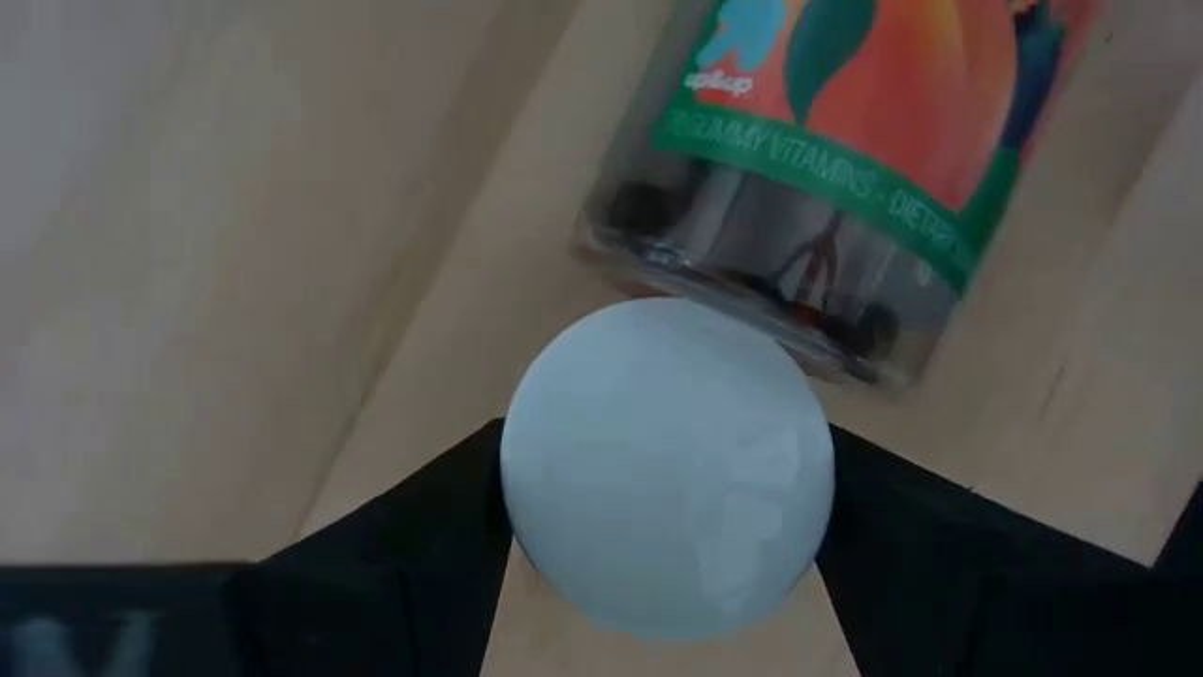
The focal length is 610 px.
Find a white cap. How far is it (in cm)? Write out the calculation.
Pixel: (668, 493)
Opposite edges: (667, 298), (667, 640)
Span in pixels = 640 - 298 = 342 px
Physical span ≈ 4.9 cm
Depth = focal length × physical span / span in pixels = 610 × 4.9 / 342 = 8.7 cm
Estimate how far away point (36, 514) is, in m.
0.130
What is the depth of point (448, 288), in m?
0.137
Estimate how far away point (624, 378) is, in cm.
8.9
